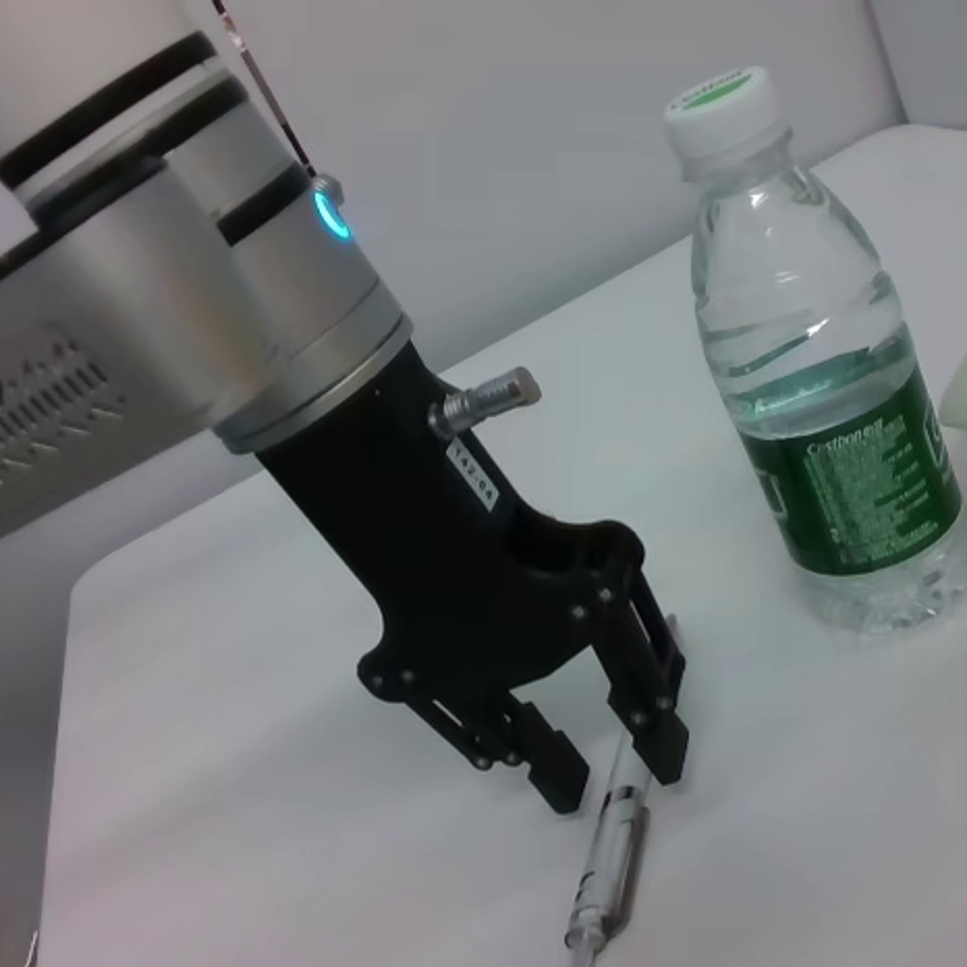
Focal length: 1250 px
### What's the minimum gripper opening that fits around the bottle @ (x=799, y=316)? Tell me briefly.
Looks like 0.058 m.

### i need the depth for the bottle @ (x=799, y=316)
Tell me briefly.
0.357 m, roughly.

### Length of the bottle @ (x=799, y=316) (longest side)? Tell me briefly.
That's around 0.179 m.

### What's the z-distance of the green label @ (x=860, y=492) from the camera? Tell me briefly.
The depth is 0.377 m.

